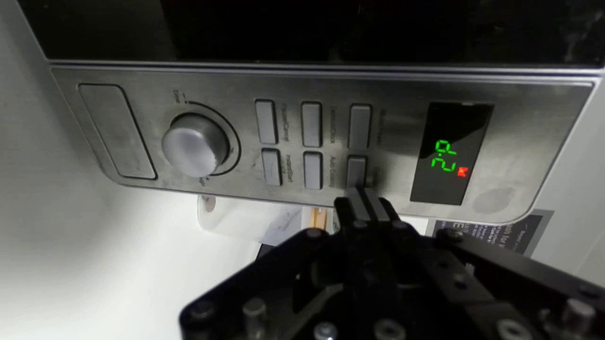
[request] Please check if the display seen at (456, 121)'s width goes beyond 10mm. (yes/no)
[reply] Yes.
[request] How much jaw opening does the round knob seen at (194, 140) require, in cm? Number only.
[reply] 2.8
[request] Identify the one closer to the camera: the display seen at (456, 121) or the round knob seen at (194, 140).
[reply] display
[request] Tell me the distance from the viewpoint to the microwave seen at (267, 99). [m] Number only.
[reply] 0.150
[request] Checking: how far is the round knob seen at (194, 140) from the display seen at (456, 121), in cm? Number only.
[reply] 11.5
